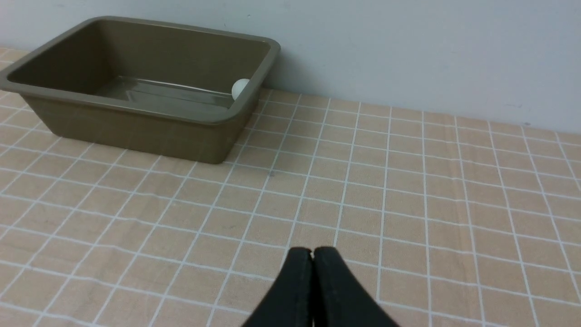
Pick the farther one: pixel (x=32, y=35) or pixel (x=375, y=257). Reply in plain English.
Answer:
I think pixel (x=32, y=35).
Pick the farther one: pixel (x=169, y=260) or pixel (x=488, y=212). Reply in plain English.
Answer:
I think pixel (x=488, y=212).
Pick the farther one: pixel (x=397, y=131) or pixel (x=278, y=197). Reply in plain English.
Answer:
I think pixel (x=397, y=131).
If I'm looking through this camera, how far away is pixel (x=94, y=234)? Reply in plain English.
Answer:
43.4 centimeters, roughly.
